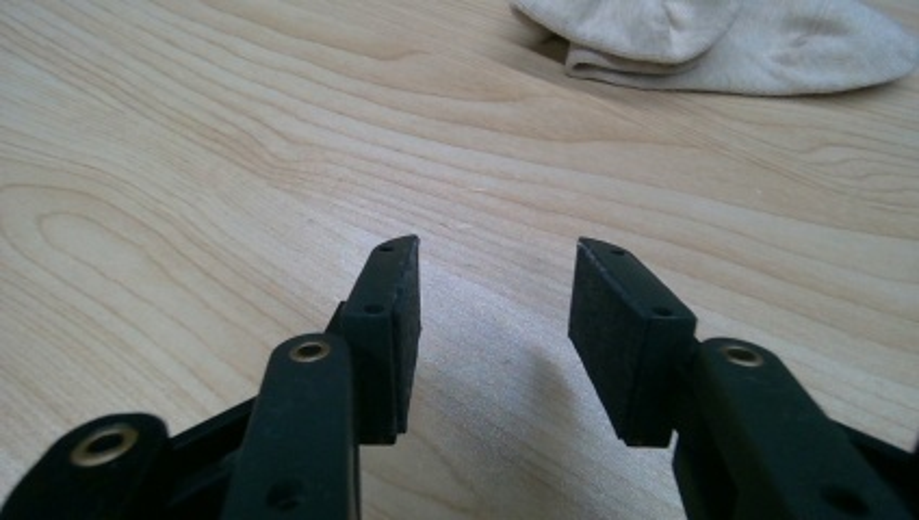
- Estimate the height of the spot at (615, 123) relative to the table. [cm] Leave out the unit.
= 0.0
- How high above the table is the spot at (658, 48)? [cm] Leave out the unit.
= 1.6
